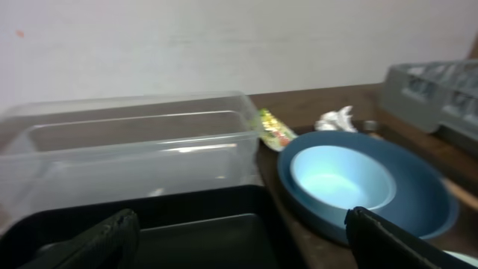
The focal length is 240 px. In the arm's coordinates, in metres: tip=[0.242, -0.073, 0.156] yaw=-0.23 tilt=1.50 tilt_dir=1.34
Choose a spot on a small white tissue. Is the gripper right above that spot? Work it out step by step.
Small white tissue: pixel (334, 122)
Spot straight below the gripper: below the picture
Error right in the picture ≈ 0.180 m
Error up in the picture ≈ 0.344 m
Picture right, in the arm's axes = (cos(yaw), sin(yaw)) = (cos(-0.23), sin(-0.23)) = (0.974, -0.228)
Picture up, in the arm's axes = (-sin(yaw), cos(yaw)) = (0.228, 0.974)
Move = error right × picture right + error up × picture up = 0.180 × (0.974, -0.228) + 0.344 × (0.228, 0.974) = (0.254, 0.294) m
Goal = tip + move = (0.242, -0.073) + (0.254, 0.294) = (0.496, 0.221) m
Distance to move = √(0.254² + 0.294²) = 0.389 m
Lined up (within 0.02 m)? 0.389 ≥ 0.02, so no
